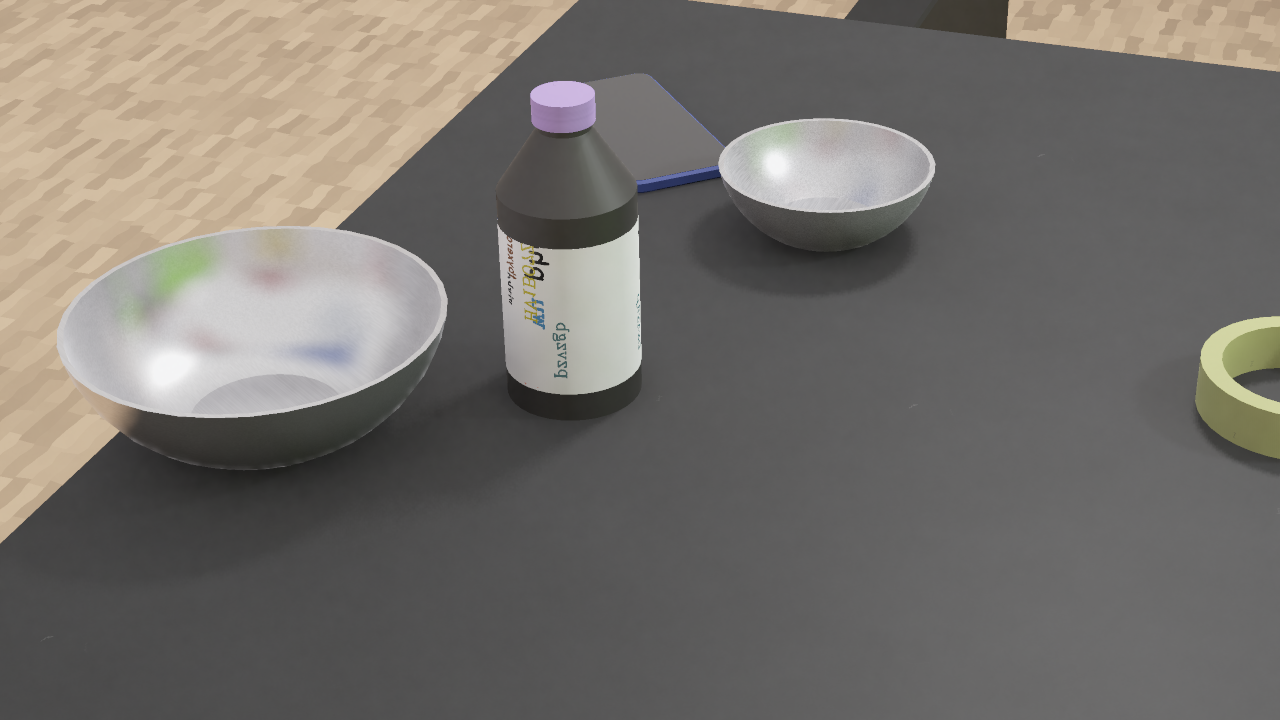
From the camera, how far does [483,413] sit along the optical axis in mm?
1082

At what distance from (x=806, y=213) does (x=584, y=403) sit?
0.601 ft

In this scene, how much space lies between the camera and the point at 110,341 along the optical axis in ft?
3.547

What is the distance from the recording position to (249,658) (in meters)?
0.920

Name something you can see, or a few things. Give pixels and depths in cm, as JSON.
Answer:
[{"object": "bottle", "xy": [569, 264], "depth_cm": 103.0}, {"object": "bowl", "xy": [826, 181], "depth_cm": 127.0}]

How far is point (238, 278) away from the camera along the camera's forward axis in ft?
3.701

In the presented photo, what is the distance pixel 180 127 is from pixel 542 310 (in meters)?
1.932

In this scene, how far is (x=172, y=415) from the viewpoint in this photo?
973 mm

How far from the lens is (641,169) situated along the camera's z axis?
129.4cm

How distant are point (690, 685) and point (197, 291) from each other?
0.371m

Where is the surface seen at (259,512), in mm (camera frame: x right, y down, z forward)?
(-175, 70, 1012)

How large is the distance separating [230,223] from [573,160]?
5.518ft

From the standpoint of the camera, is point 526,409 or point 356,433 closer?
point 356,433

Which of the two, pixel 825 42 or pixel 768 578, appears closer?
pixel 768 578

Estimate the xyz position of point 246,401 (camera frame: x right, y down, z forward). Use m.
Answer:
(-0.194, 0.020, 1.088)

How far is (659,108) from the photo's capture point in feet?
4.489

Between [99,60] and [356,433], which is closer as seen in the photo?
[356,433]

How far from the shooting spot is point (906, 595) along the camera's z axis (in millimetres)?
948
